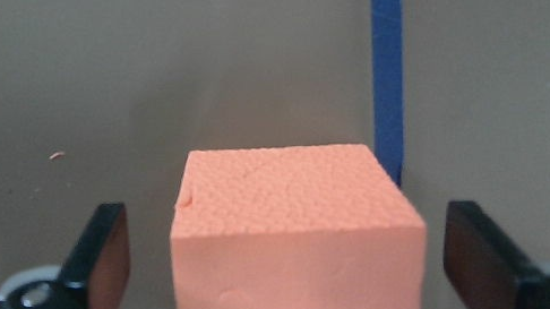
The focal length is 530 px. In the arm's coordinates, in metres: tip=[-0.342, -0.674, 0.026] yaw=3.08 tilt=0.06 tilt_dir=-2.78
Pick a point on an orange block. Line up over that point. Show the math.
Orange block: pixel (299, 243)
Going straight down, the gripper lands at: (285, 217)
Offset right in the image ≈ -0.001 m
Offset up in the image ≈ 0.009 m (as if seen from straight overhead; perspective puts the point's pixel below the landing spot)
Image right, in the arm's axes = (cos(yaw), sin(yaw)) = (cos(3.08), sin(3.08)) = (-0.998, 0.062)
Image up, in the arm's axes = (-sin(yaw), cos(yaw)) = (-0.062, -0.998)
Move = offset right × image right + offset up × image up = -0.001 × (-0.998, 0.062) + 0.009 × (-0.062, -0.998) = (0.000, -0.009) m
New position = tip + move = (-0.342, -0.674) + (0.000, -0.009) = (-0.342, -0.683) m
Length of the move = √(0.000² + (-0.009)²) = 0.009 m
Lined up already (within 0.02 m)? 0.009 < 0.02, so yes
